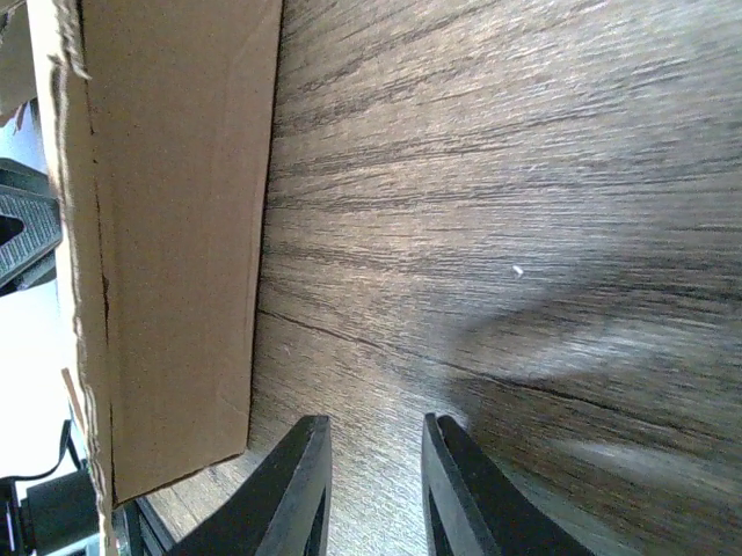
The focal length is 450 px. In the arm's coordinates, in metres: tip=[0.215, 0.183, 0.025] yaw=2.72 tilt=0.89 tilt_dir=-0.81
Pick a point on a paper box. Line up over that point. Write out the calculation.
Paper box: pixel (155, 89)
Where the gripper would land: (428, 419)
Offset right in the image ~ -0.060 m
Offset up in the image ~ 0.080 m
Image right, in the arm's axes = (cos(yaw), sin(yaw)) = (cos(2.72), sin(2.72)) = (-0.912, 0.409)
Image up, in the arm's axes = (-sin(yaw), cos(yaw)) = (-0.409, -0.912)
Move = offset right * image right + offset up * image up = -0.060 * (-0.912, 0.409) + 0.080 * (-0.409, -0.912) = (0.022, -0.098) m
New position = tip + move = (0.215, 0.183) + (0.022, -0.098) = (0.237, 0.085) m
Length of the move = sqrt(0.022**2 + (-0.098)**2) = 0.100 m
Lined up before the move (within 0.02 m)? 0.100 >= 0.02, so no
